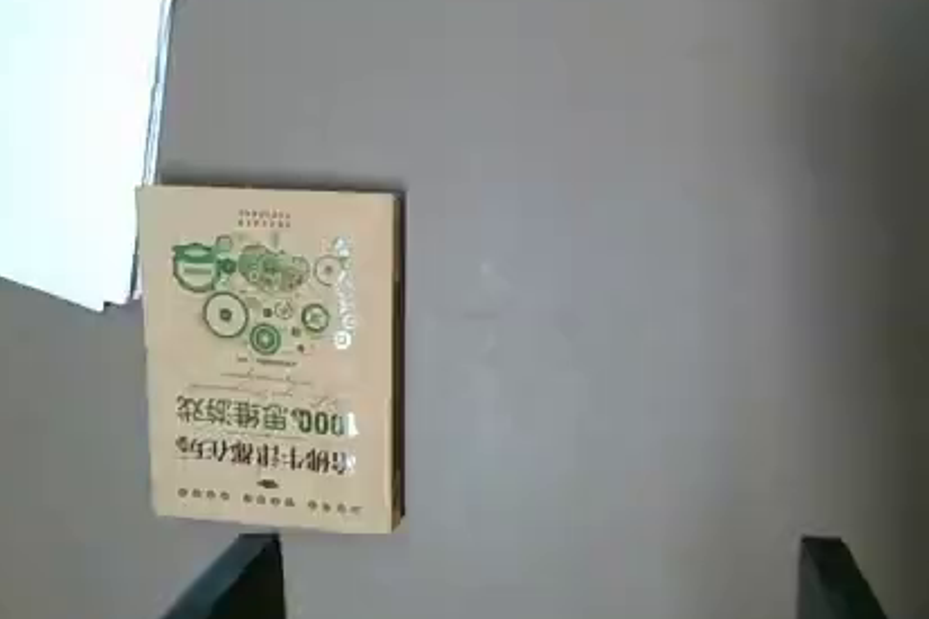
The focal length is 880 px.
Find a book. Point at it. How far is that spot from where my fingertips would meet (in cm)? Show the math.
Where the fingertips would meet: pixel (547, 550), depth: about 15.6 cm
Book: pixel (271, 286), depth: about 56.3 cm
Forward = object depth - fingertip depth = 56.3 - 15.6 = 40.7 cm
Right of the fingertips: about -20.0 cm
Down from the fingertips: about -3.8 cm
Straight-line distance = sqrt(forward^2 + right^2 + down^2) = sqrt(40.7^2 + (-20.0)^2 + (-3.8)^2) = 45.5 cm
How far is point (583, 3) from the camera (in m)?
0.538
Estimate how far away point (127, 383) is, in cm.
60.4
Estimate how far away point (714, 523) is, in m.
0.585
